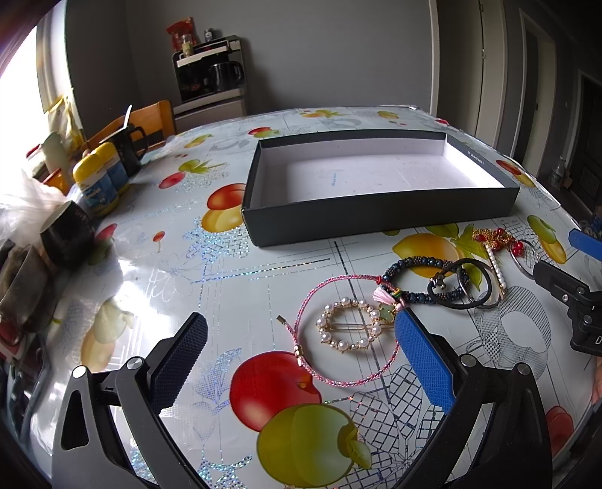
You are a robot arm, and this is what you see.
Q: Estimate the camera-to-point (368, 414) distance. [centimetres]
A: 9.8 centimetres
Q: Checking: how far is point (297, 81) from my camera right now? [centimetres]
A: 114.0 centimetres
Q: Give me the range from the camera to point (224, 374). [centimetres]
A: 12.2 centimetres
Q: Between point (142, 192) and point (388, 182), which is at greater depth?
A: Point (142, 192)
